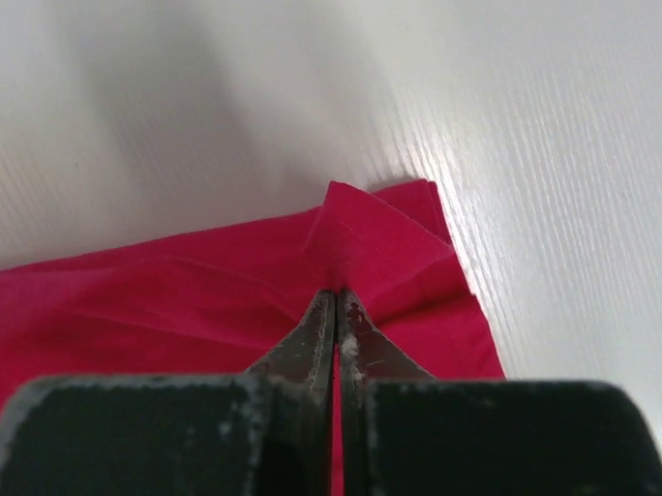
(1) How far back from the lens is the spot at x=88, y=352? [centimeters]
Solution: 22.8 cm
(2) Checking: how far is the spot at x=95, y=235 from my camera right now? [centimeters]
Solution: 22.9 cm
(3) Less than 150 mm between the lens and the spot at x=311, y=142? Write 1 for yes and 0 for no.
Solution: 0
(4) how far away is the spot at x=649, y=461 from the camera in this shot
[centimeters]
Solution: 3.0 cm
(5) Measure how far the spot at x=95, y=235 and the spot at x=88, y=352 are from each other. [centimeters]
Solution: 6.1 cm
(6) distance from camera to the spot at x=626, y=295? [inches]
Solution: 9.6 in
